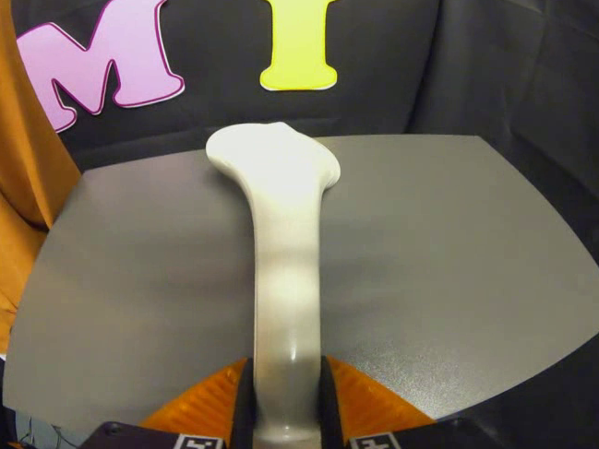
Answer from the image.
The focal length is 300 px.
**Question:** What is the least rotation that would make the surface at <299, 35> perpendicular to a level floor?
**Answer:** 3 degrees

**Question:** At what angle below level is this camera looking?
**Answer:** 48 degrees

